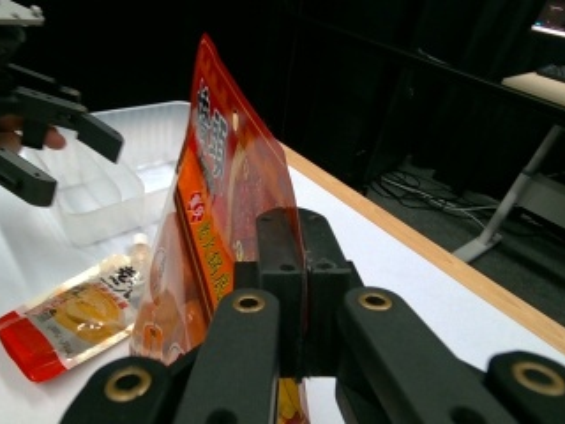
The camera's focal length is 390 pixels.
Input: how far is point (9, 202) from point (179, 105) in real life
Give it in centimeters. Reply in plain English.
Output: Approximately 25.3 centimetres.
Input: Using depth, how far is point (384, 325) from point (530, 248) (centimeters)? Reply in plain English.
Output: Close to 212.0 centimetres.
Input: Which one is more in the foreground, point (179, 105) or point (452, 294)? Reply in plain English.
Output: point (452, 294)
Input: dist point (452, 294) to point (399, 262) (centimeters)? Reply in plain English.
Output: Roughly 6.9 centimetres in a straight line.
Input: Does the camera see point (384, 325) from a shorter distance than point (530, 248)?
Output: yep
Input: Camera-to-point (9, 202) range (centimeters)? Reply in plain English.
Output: Point (9, 202) sits about 44.0 centimetres away.
